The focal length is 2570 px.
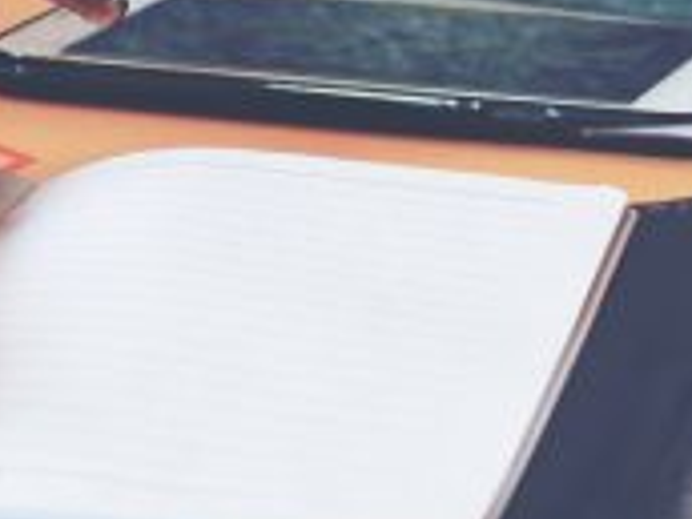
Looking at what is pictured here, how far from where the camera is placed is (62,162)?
68cm

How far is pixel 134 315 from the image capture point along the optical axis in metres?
0.51

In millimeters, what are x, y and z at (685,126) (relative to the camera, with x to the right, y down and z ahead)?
(90, -35, 675)

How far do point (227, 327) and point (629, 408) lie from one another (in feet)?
0.26

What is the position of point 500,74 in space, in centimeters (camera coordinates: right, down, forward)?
(4, -5, 72)

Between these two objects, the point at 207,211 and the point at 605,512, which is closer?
the point at 605,512

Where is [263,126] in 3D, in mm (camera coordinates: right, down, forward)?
(-23, -37, 711)

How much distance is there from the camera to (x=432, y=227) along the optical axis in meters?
0.56

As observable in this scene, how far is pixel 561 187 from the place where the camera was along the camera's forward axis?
59 centimetres

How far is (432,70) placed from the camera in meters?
0.73

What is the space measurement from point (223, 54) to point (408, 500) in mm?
333

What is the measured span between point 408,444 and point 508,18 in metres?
0.36

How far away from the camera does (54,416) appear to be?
1.52 ft

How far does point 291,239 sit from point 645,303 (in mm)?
77

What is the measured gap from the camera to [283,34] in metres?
0.77

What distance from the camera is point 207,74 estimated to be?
2.39 ft

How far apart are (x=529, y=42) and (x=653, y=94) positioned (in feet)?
0.24

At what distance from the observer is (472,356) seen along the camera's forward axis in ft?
1.63

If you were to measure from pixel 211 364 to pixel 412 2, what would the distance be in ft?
1.18
